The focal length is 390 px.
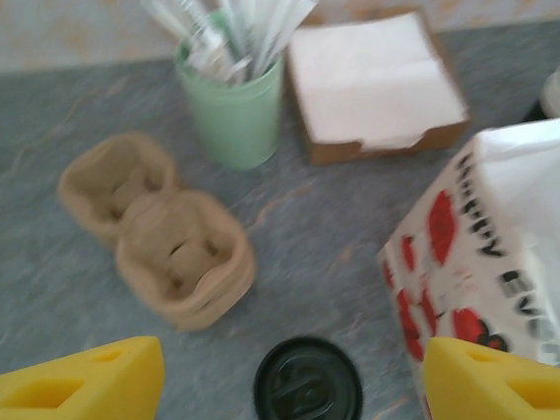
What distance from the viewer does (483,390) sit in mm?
66

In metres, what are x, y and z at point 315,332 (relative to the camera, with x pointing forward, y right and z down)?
(0.430, 0.040, 0.137)

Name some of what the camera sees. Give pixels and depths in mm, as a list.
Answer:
- paper bag [509,231]: 207 mm
- takeout coffee [307,393]: 296 mm

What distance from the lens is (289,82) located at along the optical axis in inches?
21.26

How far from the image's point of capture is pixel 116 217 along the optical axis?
16.20 inches

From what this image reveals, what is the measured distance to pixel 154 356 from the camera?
0.293 ft

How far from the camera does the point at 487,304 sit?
0.764 feet

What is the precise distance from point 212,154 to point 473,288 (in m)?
0.35

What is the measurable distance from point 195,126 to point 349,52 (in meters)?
0.24

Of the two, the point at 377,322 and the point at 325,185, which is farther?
the point at 325,185

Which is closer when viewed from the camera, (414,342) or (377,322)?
(414,342)

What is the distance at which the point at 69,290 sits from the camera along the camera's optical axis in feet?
1.45

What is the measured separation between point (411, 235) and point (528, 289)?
150 mm

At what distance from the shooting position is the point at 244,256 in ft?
1.14

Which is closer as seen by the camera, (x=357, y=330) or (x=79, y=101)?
(x=357, y=330)

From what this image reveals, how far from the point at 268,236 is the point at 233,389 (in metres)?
0.17

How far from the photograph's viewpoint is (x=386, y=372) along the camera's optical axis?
415mm

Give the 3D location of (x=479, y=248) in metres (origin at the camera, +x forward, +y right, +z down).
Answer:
(0.233, 0.122, 0.023)
